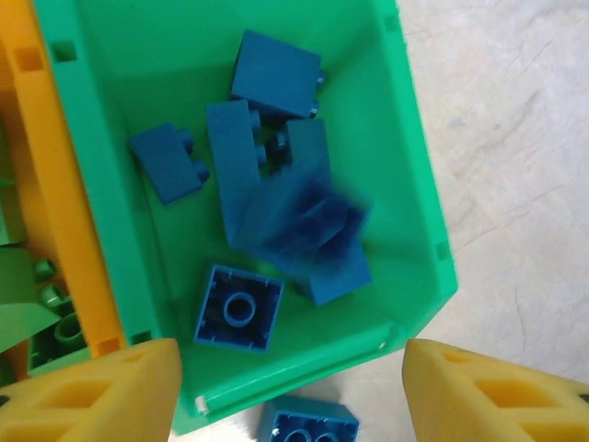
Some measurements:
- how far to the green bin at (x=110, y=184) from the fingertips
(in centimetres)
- 7.3 cm
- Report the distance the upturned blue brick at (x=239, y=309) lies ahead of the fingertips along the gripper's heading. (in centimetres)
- 5.5 cm
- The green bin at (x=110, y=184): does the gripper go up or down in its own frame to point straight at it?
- up
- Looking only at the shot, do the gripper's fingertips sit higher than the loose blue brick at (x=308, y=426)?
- yes
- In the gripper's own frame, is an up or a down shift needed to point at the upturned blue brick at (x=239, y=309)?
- down
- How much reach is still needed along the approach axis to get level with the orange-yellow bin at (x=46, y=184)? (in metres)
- 0.031 m
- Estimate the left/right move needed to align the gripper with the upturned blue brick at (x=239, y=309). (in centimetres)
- left by 2.2 cm
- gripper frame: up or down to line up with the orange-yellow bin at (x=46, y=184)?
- up
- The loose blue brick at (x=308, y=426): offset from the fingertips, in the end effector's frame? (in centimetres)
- right by 1.0 cm, down by 10.6 cm, forward by 5.3 cm
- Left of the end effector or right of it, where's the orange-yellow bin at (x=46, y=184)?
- left
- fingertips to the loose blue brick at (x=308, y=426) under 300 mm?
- yes
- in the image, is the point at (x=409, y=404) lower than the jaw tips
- yes
